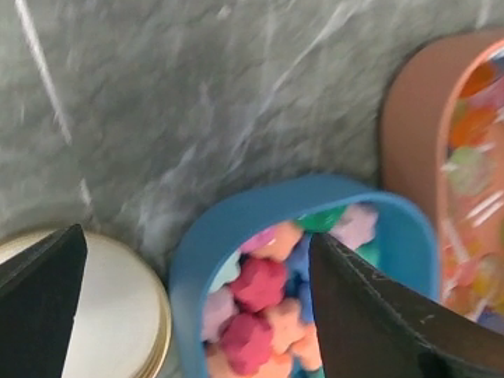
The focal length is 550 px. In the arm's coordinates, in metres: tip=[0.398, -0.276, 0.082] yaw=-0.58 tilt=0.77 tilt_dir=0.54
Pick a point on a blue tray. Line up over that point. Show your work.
Blue tray: pixel (241, 216)
Going straight down, the gripper lands at: (136, 191)
Error right in the image ~ 0.032 m
Error up in the image ~ -0.007 m
Image right, in the arm's axes = (cos(yaw), sin(yaw)) = (cos(-0.58), sin(-0.58)) = (0.836, -0.548)
Image up, in the arm's axes = (-sin(yaw), cos(yaw)) = (0.548, 0.836)
Move = error right * image right + error up * image up = 0.032 * (0.836, -0.548) + (-0.007) * (0.548, 0.836) = (0.023, -0.023) m
Target = tip + move = (0.398, -0.276) + (0.023, -0.023) = (0.421, -0.299) m
Length of the move = sqrt(0.023**2 + (-0.023)**2) = 0.033 m
Lined up already (within 0.02 m)? 0.033 >= 0.02, so no
